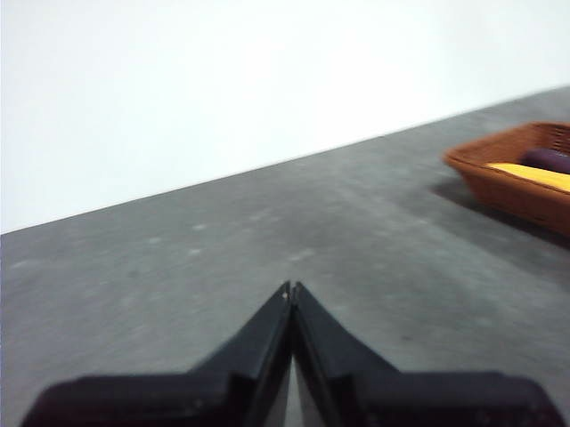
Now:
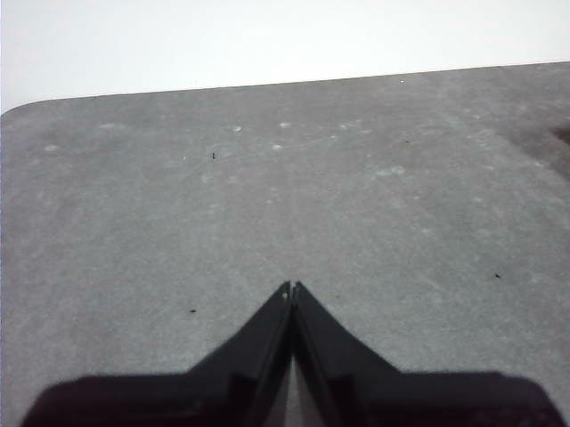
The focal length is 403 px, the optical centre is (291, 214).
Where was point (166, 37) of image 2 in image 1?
[69, 166]
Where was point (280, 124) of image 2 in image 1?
[195, 228]
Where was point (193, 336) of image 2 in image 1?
out of view
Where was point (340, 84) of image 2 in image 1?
[247, 177]
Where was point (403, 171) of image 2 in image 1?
[313, 252]
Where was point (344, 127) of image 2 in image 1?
[254, 219]
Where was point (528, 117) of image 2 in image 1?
[409, 180]
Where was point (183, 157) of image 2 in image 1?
[102, 283]
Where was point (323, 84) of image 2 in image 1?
[231, 179]
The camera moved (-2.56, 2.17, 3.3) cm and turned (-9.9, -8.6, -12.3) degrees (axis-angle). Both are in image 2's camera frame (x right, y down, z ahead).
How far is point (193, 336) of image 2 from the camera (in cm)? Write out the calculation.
Same point in image 1: out of view, so can't triangulate
Depth by eye ≈ 25.8 cm
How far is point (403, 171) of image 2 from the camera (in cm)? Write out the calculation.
Same point in image 1: (313, 252)
Lens distortion: small
Corrected for the turn = (313, 252) rotated by (9.9, 8.6, 12.3) degrees = (373, 193)
Parallax in x = 373 - 403 = -30 px
Pixels from centre = 373 - 291 = 82 px
Depth = (focal length * move right - pixels from centre * move ahead) / parallax = (403 * (-2.56) - 82 * 3.3) / (-30) = (-1031.68 - 270.6) / (-30) = -1302.28 / (-30) = 43.4 cm
